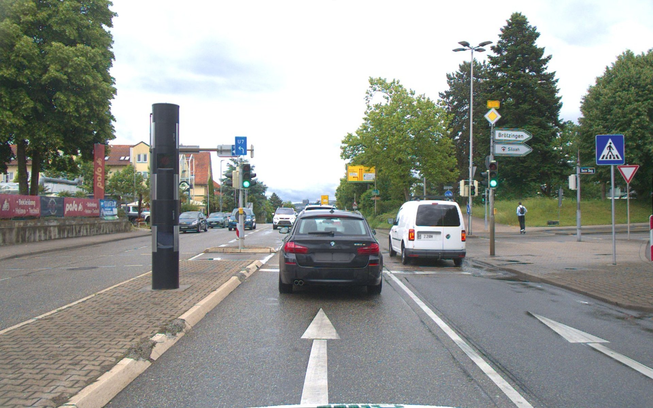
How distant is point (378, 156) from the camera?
56.7 metres

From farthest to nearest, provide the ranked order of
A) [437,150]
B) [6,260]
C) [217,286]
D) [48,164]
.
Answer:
1. [437,150]
2. [48,164]
3. [6,260]
4. [217,286]

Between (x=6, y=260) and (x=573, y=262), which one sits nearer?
(x=573, y=262)

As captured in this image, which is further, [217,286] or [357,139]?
[357,139]

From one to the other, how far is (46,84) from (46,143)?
11.2 feet

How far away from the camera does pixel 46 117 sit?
1360 inches

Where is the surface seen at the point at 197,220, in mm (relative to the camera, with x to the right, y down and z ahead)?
(-9326, 1301, 38111)

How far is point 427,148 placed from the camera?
5240 centimetres

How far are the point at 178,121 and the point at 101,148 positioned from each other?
1177 inches

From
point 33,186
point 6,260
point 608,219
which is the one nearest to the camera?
point 6,260

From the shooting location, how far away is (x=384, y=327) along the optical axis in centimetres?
712

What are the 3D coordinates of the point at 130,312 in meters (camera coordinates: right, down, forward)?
(-2.66, 1.41, 7.24)

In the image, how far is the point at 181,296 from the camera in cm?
865

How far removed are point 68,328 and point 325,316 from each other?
3.31 m

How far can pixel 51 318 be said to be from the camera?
6.98m

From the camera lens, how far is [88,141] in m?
36.7

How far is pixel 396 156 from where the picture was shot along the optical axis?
171 ft

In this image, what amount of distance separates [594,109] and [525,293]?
149 feet

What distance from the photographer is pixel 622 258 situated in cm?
1584

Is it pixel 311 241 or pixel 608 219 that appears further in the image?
pixel 608 219

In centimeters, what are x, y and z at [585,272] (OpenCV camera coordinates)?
(580, 157, 1255)

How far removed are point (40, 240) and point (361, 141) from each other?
3417 cm

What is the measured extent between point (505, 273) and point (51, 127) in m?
31.6
